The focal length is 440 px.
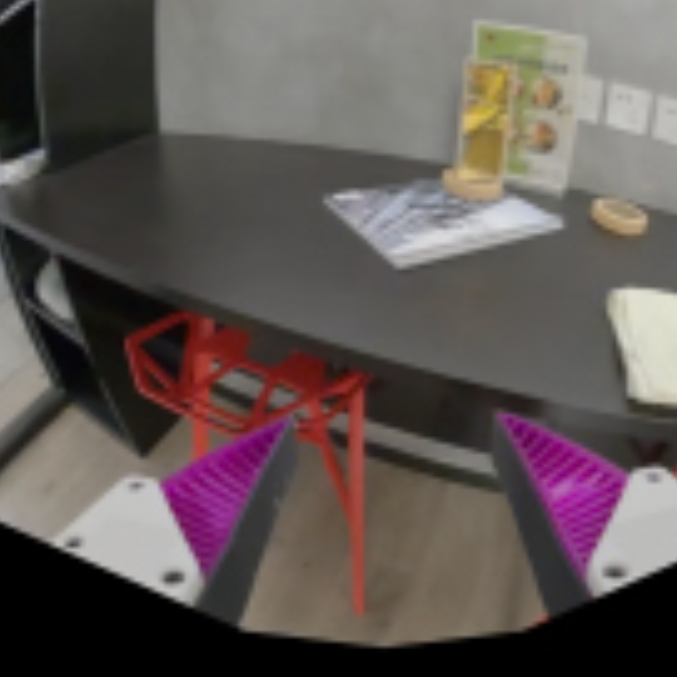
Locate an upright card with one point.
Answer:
[520,102]

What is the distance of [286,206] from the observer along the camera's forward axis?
0.654m

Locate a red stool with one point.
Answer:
(211,365)

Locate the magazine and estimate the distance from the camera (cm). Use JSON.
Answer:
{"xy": [440, 216], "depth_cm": 60.0}

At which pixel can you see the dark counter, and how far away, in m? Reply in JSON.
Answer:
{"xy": [276, 221], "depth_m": 0.611}

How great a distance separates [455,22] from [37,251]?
1.384 m

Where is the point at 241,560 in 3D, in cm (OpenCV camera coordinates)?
(-2.6, 5.8, 9.9)

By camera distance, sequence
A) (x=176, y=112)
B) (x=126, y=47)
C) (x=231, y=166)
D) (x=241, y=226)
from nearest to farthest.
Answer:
(x=241, y=226)
(x=231, y=166)
(x=126, y=47)
(x=176, y=112)

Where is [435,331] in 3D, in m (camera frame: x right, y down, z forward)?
(0.093, -0.006, 0.415)

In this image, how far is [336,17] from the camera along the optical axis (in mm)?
737

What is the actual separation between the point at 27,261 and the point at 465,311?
1369 millimetres

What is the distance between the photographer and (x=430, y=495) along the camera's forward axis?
135.5 cm

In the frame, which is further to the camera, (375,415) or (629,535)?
(375,415)

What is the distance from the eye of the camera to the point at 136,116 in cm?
102.4

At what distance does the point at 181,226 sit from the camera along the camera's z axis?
599 mm

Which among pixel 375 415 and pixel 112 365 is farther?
pixel 375 415

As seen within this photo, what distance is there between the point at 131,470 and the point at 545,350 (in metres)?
1.446

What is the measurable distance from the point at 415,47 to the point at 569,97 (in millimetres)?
326

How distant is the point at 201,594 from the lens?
71 millimetres

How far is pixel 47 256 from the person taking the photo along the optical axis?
1.211m

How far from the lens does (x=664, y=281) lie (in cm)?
47.1
